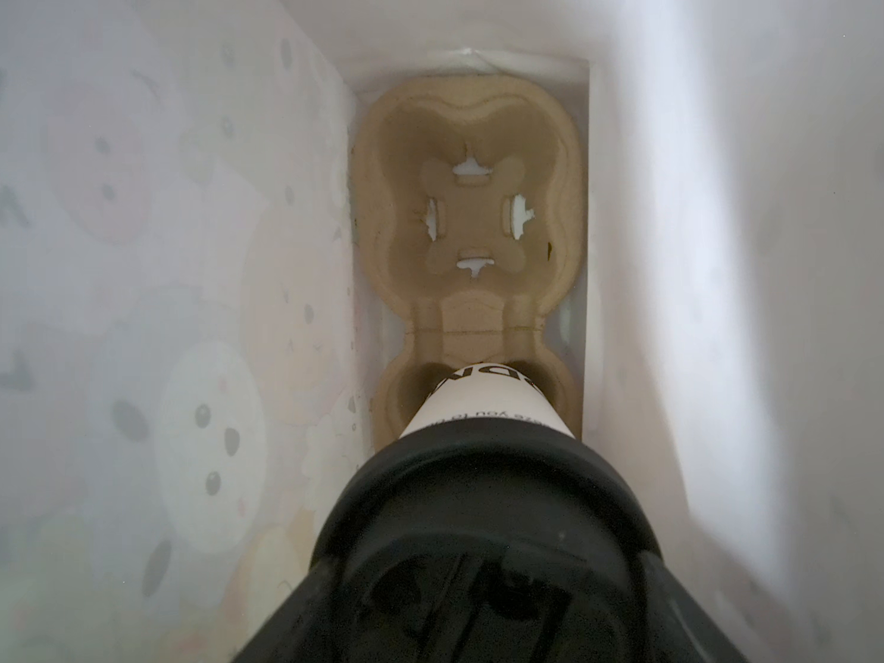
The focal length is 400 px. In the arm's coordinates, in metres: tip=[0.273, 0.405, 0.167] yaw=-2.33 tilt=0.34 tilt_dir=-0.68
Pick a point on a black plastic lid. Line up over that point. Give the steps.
Black plastic lid: pixel (484, 486)
Going straight down, the gripper lands at: (484, 574)
Error right in the picture ≈ 0.001 m
Error up in the picture ≈ 0.024 m
Picture right, in the arm's axes = (cos(yaw), sin(yaw)) = (cos(-2.33), sin(-2.33)) = (-0.688, -0.725)
Picture up, in the arm's axes = (-sin(yaw), cos(yaw)) = (0.725, -0.688)
Move = error right × picture right + error up × picture up = 0.001 × (-0.688, -0.725) + 0.024 × (0.725, -0.688) = (0.017, -0.017) m
Target = tip + move = (0.273, 0.405) + (0.017, -0.017) = (0.290, 0.388) m
Length of the move = √(0.017² + (-0.017)²) = 0.024 m
Already lined up (within 0.02 m)? 0.024 ≥ 0.02, so no
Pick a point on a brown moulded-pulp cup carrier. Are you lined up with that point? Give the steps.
Brown moulded-pulp cup carrier: pixel (469, 204)
Going straight down, the gripper lands at: (484, 574)
Error right in the picture ≈ -0.009 m
Error up in the picture ≈ 0.100 m
Picture right, in the arm's axes = (cos(yaw), sin(yaw)) = (cos(-2.33), sin(-2.33)) = (-0.688, -0.725)
Picture up, in the arm's axes = (-sin(yaw), cos(yaw)) = (0.725, -0.688)
Move = error right × picture right + error up × picture up = -0.009 × (-0.688, -0.725) + 0.100 × (0.725, -0.688) = (0.079, -0.062) m
Target = tip + move = (0.273, 0.405) + (0.079, -0.062) = (0.352, 0.343) m
Length of the move = √(0.079² + (-0.062)²) = 0.100 m
Lined up (within 0.02 m)? 0.100 ≥ 0.02, so no
